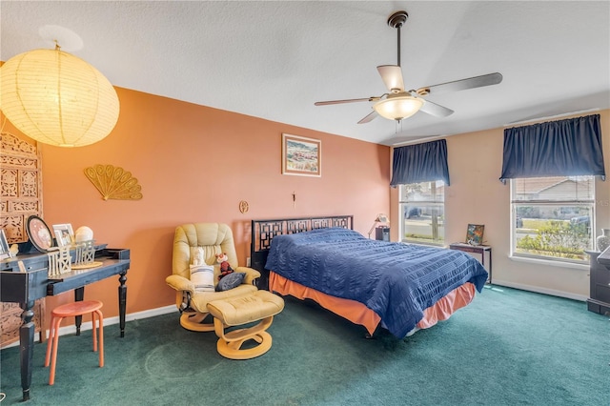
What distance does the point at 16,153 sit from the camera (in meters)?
2.41

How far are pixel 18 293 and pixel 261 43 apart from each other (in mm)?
2561

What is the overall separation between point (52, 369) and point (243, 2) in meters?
2.98

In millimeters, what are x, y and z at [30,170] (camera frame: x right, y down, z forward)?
(-2516, -301, 2490)

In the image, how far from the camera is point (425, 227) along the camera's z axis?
5.41 metres

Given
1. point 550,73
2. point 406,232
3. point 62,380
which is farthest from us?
point 406,232

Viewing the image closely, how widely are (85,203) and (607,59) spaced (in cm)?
533

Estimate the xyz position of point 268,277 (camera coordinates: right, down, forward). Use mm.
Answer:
(-525, 1071, 3895)

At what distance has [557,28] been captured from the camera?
7.41 ft

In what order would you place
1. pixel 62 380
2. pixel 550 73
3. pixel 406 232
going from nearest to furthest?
pixel 62 380
pixel 550 73
pixel 406 232

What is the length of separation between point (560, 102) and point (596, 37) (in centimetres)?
139

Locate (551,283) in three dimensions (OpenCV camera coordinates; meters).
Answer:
(3.53, 1.15, 3.90)

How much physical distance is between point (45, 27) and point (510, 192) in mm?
5824

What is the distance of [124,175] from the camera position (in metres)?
2.99

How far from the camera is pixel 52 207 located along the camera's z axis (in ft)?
8.66

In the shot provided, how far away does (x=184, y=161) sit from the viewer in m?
3.36

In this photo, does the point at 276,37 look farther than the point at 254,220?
No

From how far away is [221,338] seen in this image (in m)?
2.43

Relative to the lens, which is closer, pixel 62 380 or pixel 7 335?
pixel 62 380

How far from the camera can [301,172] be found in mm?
4477

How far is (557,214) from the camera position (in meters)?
3.97

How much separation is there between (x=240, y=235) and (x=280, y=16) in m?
2.65
